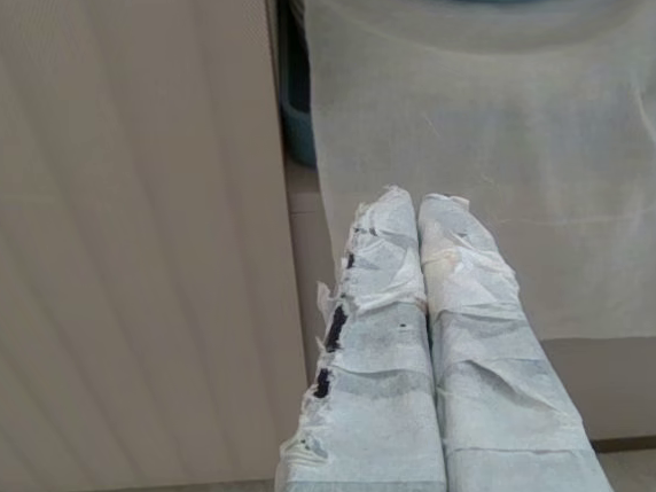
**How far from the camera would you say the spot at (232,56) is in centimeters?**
34.4 centimetres

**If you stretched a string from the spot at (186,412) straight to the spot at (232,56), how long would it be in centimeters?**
33.6 centimetres

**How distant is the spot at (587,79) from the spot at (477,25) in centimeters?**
7.1 centimetres

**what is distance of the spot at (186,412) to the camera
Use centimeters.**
59.1 centimetres

